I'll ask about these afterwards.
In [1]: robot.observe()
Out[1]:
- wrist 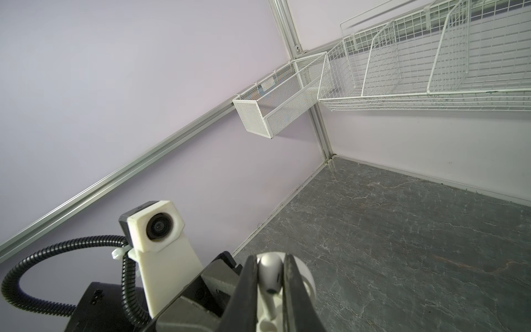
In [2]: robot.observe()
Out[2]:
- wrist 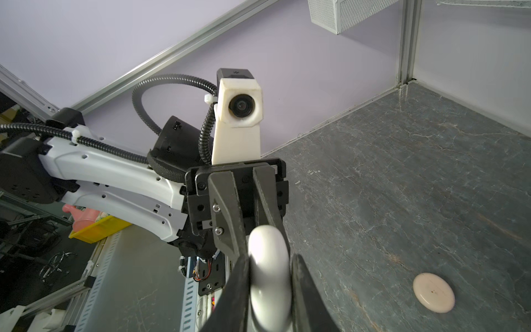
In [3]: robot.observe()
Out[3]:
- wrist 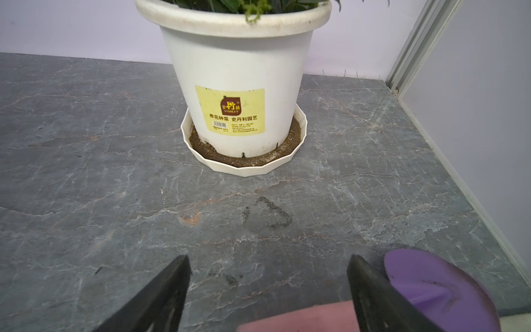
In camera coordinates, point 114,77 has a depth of 34.2 cm.
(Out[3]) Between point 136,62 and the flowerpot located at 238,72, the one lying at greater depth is point 136,62.
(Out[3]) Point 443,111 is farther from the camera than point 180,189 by 10.5 cm.
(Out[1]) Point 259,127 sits 51.1 cm from the camera.
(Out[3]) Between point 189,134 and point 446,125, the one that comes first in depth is point 189,134.
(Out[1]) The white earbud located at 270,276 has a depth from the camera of 8.8 cm.
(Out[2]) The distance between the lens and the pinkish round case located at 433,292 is 28.8 cm.
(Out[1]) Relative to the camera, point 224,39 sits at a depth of 53.7 cm.
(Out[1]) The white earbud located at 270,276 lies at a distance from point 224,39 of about 60.2 cm.
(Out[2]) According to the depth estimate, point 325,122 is 67.5 cm from the camera.
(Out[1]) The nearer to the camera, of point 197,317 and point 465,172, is point 197,317.
